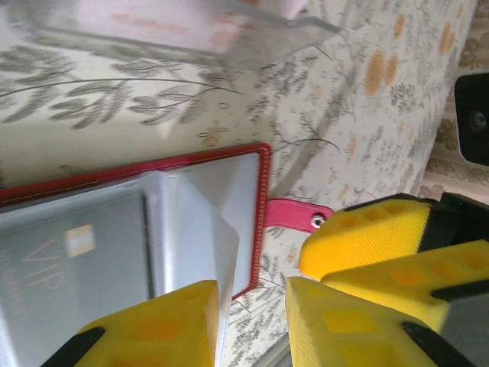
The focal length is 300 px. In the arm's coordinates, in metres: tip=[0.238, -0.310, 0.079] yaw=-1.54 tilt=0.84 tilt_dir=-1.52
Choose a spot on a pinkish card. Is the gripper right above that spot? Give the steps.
Pinkish card: pixel (153, 23)
Where the gripper would land: (151, 226)
Error right in the picture: about 0.011 m
Error up in the picture: about 0.079 m
Picture right, in the arm's axes = (cos(yaw), sin(yaw)) = (cos(-1.54), sin(-1.54)) = (0.031, -1.000)
Picture up, in the arm's axes = (-sin(yaw), cos(yaw)) = (1.000, 0.031)
Move = error right * picture right + error up * picture up = 0.011 * (0.031, -1.000) + 0.079 * (1.000, 0.031) = (0.079, -0.009) m
Target = tip + move = (0.238, -0.310) + (0.079, -0.009) = (0.317, -0.319) m
Length of the move = sqrt(0.079^2 + (-0.009)^2) = 0.080 m
Lined up (within 0.02 m)? 0.080 >= 0.02, so no
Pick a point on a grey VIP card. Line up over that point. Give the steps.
Grey VIP card: pixel (69, 259)
Where the gripper would land: (151, 226)
Error right in the picture: about -0.034 m
Error up in the picture: about 0.002 m
Picture right, in the arm's axes = (cos(yaw), sin(yaw)) = (cos(-1.54), sin(-1.54)) = (0.031, -1.000)
Picture up, in the arm's axes = (-sin(yaw), cos(yaw)) = (1.000, 0.031)
Move = error right * picture right + error up * picture up = -0.034 * (0.031, -1.000) + 0.002 * (1.000, 0.031) = (0.001, 0.034) m
Target = tip + move = (0.238, -0.310) + (0.001, 0.034) = (0.239, -0.276) m
Length of the move = sqrt(0.001^2 + 0.034^2) = 0.034 m
Already lined up (within 0.02 m)? 0.034 >= 0.02, so no
